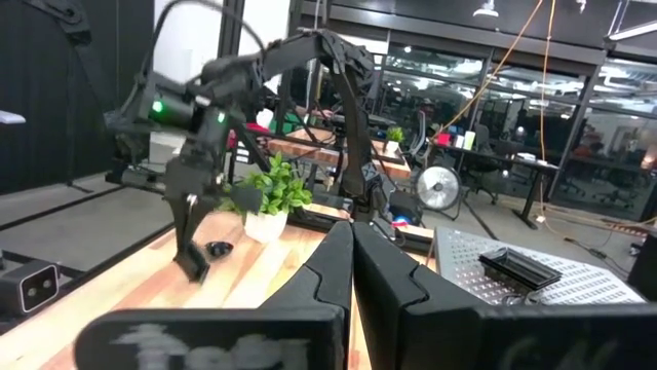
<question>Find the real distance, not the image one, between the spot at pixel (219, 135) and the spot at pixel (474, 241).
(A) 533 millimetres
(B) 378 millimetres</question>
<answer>B</answer>
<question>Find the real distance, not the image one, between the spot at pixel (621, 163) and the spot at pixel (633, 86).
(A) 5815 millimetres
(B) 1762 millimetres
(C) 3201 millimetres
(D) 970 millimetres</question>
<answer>D</answer>
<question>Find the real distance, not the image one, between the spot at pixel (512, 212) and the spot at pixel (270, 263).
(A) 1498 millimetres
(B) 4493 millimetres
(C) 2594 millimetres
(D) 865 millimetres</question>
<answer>B</answer>
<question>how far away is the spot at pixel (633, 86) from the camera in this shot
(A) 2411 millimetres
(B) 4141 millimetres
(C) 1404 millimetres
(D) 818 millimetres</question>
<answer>B</answer>
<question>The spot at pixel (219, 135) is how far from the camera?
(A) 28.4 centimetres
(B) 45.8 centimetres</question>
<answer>B</answer>
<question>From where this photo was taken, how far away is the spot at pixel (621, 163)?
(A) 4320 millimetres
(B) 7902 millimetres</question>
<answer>A</answer>
